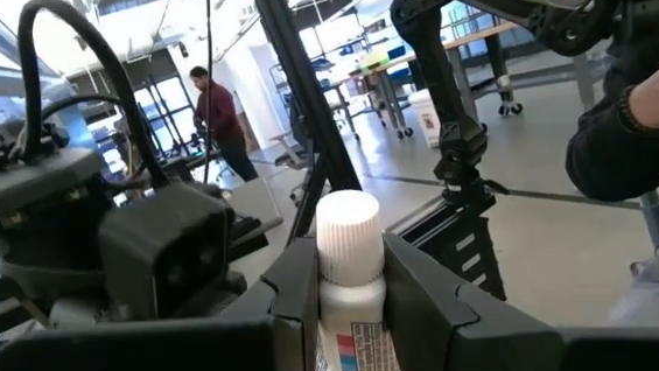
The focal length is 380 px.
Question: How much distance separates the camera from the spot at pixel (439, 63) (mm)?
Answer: Roughly 636 mm.

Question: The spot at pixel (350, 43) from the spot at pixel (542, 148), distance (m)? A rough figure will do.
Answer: Roughly 3.05 m.

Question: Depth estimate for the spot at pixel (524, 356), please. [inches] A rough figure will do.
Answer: Roughly 2 in.

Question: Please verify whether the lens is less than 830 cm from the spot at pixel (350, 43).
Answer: Yes.

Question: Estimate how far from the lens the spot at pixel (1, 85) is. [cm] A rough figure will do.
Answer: Roughly 92 cm.

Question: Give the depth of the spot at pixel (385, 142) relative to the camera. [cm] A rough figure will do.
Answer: Roughly 506 cm.

